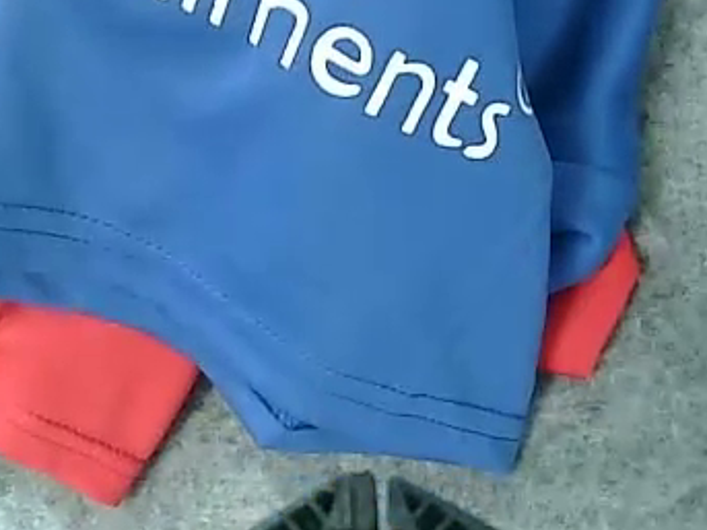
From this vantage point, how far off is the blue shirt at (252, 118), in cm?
20.3 cm
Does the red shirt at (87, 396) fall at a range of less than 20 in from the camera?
Yes
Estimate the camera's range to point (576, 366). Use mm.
256 mm
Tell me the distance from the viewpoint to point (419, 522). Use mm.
119 mm
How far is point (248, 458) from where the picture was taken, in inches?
11.1 in
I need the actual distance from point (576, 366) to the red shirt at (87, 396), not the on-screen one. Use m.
0.137 m
